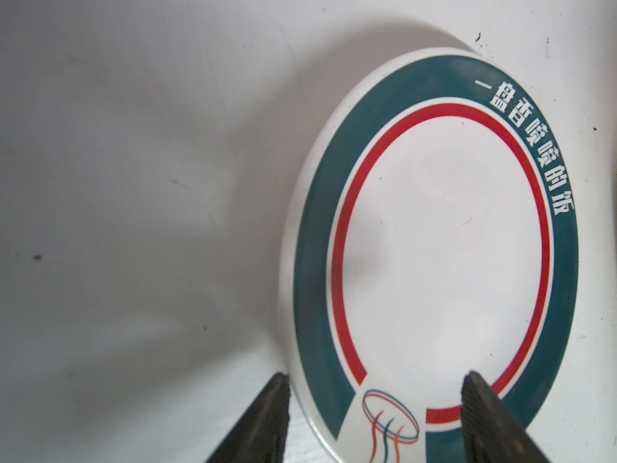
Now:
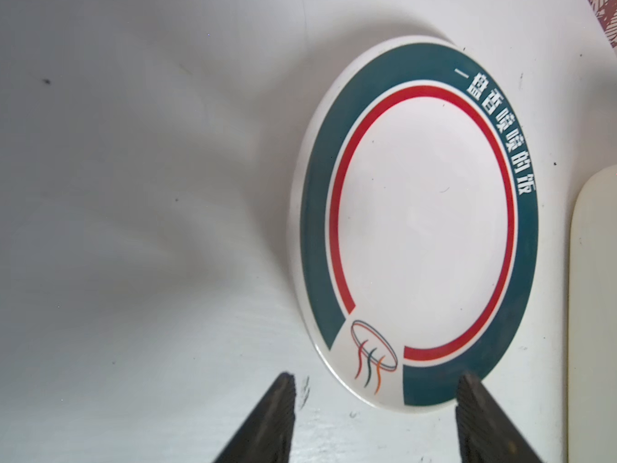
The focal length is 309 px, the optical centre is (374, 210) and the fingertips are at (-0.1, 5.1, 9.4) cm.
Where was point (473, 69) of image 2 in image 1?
[496, 77]
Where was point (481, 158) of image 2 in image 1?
[509, 177]
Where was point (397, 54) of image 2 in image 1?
[403, 75]
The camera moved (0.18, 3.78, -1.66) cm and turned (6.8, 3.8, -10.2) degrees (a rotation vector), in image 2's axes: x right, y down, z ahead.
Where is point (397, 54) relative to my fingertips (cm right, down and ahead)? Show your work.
In image 1: (403, 75)
Lens distortion: small
Without the rotation = (403, 75) rotated by (-6.8, -3.8, 10.2) degrees = (401, 122)
Disparity in y = 122 - 54 = 68 px
Pixels from centre = 122 - 210 = -88 px
Depth = (focal length * move down - pixels from centre * move ahead) / disparity = (309 * 3.78 - (-88) * (-1.66)) / 68 = (1168.02 - 146.08) / 68 = 1021.94 / 68 = 15.0 cm
Right of the camera ≈ 1.1 cm
Down from the camera ≈ -7.1 cm
Offset = (right, down, depth) - fingertips = (1.1, -7.1, 15.0) - (-0.1, 5.1, 9.4) = (1.2, -12.2, 5.6) cm
Would closing now pinch that exact spot? no
